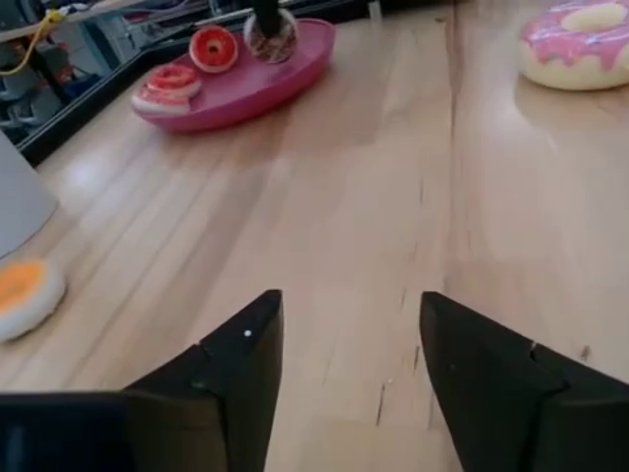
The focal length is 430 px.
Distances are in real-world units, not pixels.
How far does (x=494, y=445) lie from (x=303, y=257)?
0.14 meters

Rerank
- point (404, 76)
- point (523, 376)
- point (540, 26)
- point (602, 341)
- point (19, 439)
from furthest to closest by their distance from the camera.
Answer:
1. point (404, 76)
2. point (540, 26)
3. point (602, 341)
4. point (523, 376)
5. point (19, 439)

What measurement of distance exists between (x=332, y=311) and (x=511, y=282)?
7.3 cm

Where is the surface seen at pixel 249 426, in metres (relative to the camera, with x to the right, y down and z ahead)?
(-0.011, 0.034, 0.074)

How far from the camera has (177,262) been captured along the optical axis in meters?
0.23

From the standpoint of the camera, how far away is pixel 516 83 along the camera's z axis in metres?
0.28

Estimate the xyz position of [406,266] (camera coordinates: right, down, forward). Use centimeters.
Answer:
(4.1, 1.4, 18.7)

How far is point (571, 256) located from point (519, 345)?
0.12m

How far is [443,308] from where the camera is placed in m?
0.09

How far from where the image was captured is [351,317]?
17.5 cm

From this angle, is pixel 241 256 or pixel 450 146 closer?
pixel 241 256

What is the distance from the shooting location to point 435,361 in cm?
9.4

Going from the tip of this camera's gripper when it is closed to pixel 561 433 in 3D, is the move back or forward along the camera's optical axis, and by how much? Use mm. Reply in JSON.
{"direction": "back", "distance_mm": 55}

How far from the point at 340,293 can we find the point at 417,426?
0.07 m

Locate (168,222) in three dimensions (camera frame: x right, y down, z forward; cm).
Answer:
(-9.2, -0.9, 26.7)

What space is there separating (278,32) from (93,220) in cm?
23.2

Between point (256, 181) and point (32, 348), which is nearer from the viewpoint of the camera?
point (32, 348)

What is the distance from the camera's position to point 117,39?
109.58 inches

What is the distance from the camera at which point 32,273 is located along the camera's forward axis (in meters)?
0.23

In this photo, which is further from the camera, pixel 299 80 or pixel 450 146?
pixel 299 80

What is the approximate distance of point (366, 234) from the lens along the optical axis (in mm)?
210

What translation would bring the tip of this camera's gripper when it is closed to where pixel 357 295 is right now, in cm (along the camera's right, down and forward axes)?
(0.8, 0.5, 7.3)

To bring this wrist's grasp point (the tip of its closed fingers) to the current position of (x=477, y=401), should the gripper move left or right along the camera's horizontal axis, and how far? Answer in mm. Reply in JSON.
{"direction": "right", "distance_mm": 19}

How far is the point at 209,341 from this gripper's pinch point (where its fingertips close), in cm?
4.4

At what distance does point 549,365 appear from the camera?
2.60 inches

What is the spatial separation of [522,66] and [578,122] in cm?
6.0

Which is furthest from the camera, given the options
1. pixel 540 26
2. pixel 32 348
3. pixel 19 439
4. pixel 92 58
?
pixel 92 58
